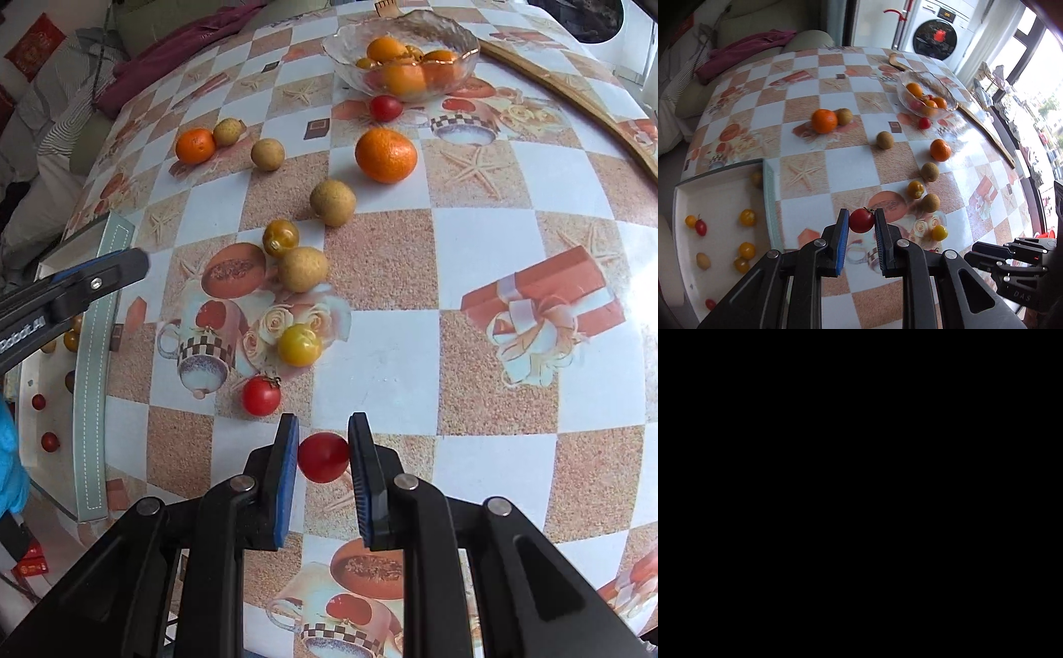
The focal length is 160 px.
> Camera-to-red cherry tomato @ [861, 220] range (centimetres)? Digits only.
12
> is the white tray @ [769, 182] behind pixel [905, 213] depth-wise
Nope
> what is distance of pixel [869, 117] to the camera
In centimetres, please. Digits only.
25
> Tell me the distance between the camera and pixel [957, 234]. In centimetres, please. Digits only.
19
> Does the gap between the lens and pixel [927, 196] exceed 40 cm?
Nope
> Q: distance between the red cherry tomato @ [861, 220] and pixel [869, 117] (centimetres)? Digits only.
19
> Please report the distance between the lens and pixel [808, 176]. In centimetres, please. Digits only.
20
